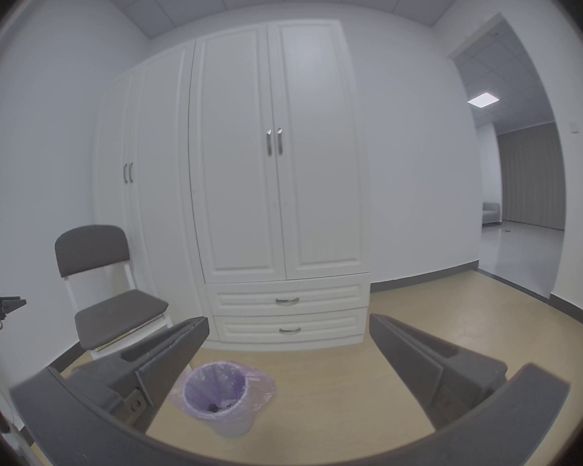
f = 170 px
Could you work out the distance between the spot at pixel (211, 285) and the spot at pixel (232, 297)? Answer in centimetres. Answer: about 11.7 centimetres
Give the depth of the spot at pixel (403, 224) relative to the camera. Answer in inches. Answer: about 52.4 inches
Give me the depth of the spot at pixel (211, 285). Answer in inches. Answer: about 30.8 inches
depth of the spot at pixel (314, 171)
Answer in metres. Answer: about 0.702 metres
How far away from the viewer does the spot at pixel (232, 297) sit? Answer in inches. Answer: about 31.1 inches
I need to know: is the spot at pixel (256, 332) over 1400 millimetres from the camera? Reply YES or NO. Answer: NO
